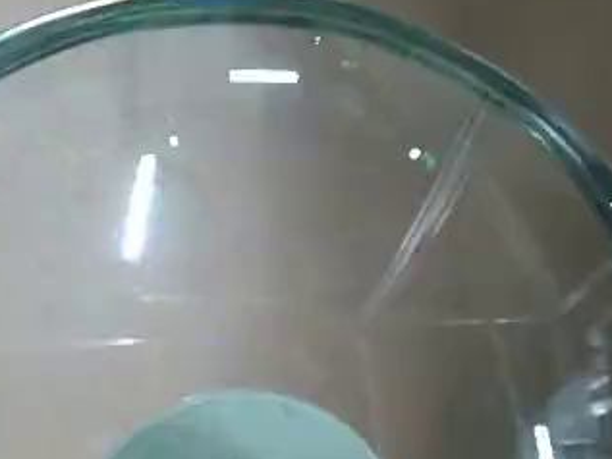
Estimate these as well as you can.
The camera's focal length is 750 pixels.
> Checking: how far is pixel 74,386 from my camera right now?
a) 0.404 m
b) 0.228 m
a
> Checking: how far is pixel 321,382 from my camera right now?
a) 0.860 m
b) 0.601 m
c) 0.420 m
c
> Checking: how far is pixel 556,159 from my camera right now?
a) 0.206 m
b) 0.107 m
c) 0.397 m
a
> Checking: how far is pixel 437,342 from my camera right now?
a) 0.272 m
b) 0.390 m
b
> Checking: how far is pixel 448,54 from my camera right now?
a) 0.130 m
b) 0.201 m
b
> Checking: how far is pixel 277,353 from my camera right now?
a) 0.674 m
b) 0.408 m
b
